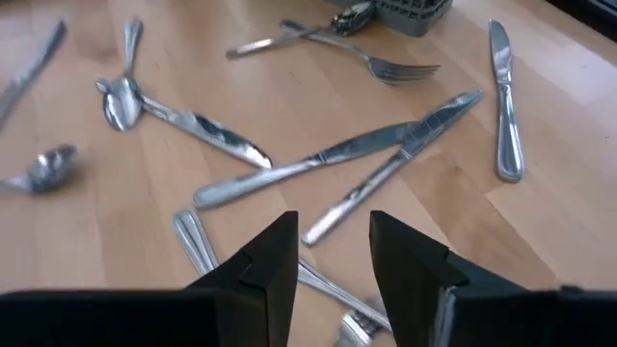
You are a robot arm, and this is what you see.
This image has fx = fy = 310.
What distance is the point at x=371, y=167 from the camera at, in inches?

10.3 in

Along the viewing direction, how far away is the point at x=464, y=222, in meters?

0.233 m

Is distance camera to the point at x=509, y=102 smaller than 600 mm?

Yes

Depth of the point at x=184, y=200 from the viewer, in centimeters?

25.5 cm

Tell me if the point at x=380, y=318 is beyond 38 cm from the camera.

No

